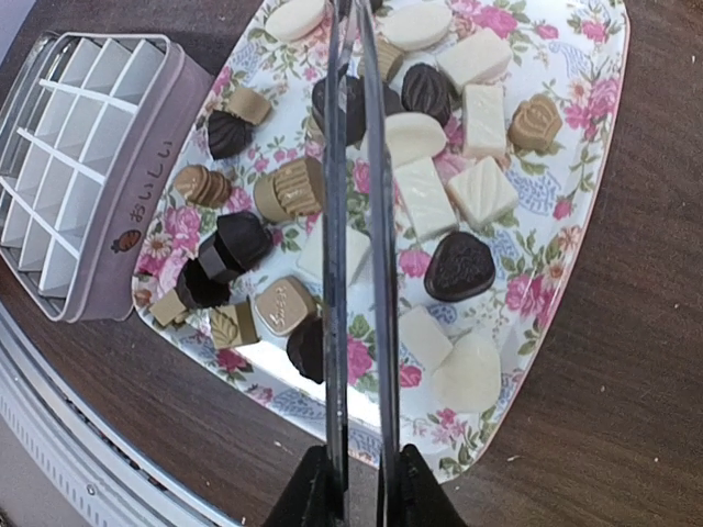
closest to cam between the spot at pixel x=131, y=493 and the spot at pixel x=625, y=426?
the spot at pixel x=625, y=426
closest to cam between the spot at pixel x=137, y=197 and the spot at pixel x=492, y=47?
the spot at pixel x=492, y=47
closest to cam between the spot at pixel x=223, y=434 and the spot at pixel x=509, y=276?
the spot at pixel x=509, y=276
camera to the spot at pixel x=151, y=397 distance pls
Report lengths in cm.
21.2 cm
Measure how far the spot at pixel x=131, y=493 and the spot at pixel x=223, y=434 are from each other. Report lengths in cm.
12.3 cm
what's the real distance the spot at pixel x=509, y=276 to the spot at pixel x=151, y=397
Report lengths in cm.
23.0 cm
